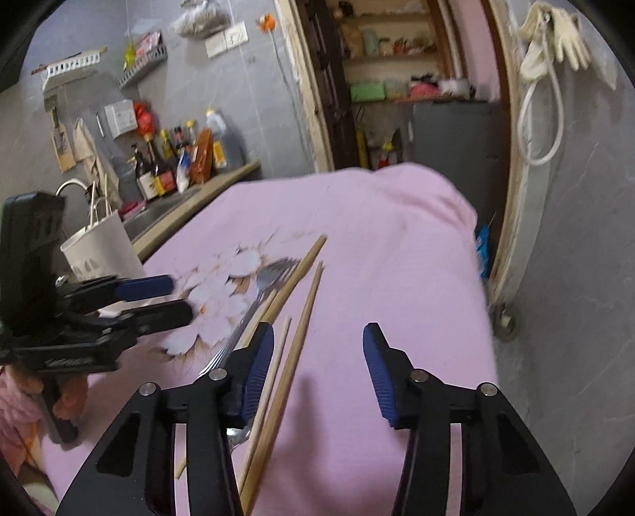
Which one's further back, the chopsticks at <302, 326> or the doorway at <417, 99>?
doorway
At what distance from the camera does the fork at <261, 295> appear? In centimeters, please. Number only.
23.6
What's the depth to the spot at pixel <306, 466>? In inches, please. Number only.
4.1
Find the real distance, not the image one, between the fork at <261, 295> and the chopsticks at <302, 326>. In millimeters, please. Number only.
65
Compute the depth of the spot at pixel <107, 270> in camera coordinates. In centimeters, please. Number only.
19.2
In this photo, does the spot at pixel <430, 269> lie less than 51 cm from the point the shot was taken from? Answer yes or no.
Yes
